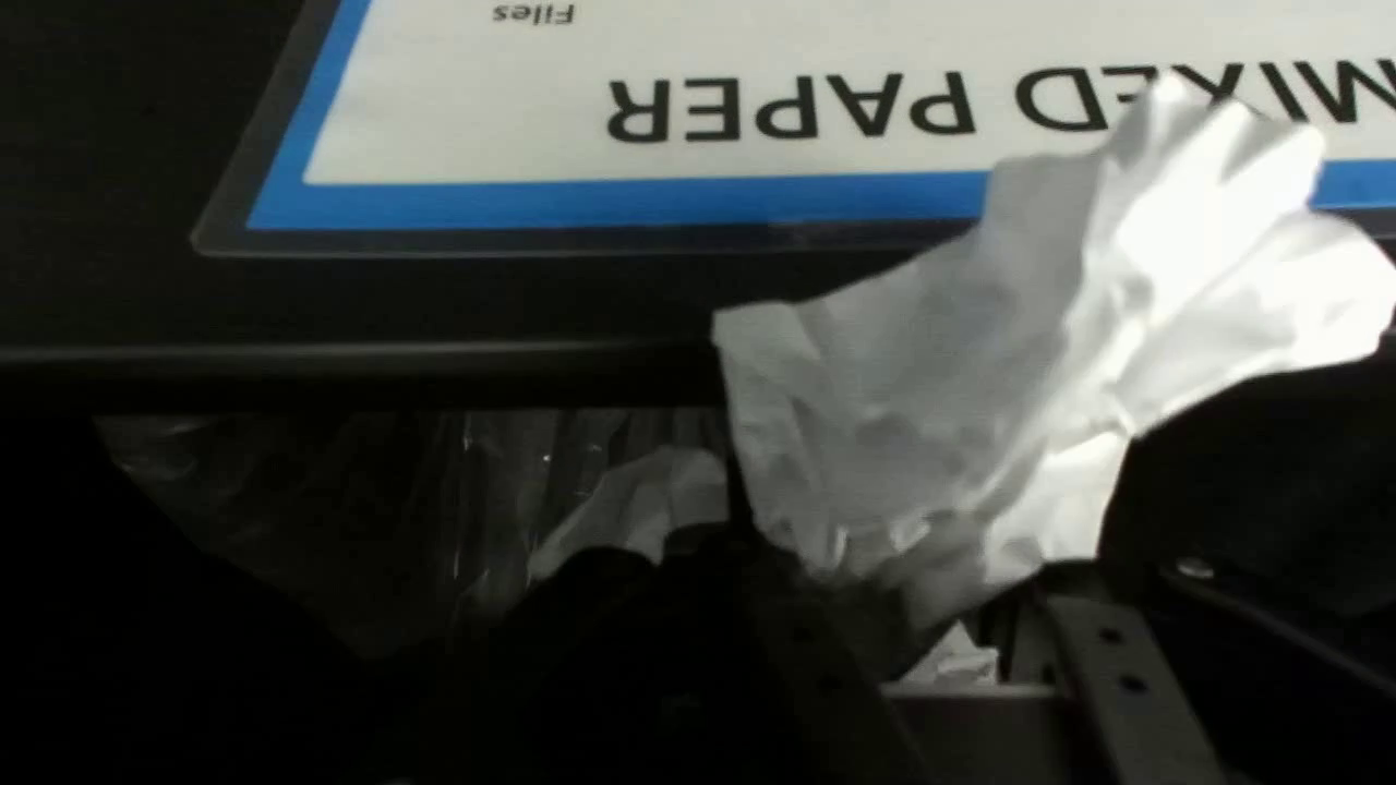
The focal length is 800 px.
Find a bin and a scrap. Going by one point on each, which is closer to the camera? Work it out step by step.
Bin: at (382, 353), depth ≈ 13.5 cm
Scrap: at (1036, 359), depth ≈ 9.9 cm
Comparison: 9.9 < 13.5
Answer: scrap
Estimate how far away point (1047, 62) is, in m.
0.16
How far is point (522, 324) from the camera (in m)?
0.14
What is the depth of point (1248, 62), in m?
0.16
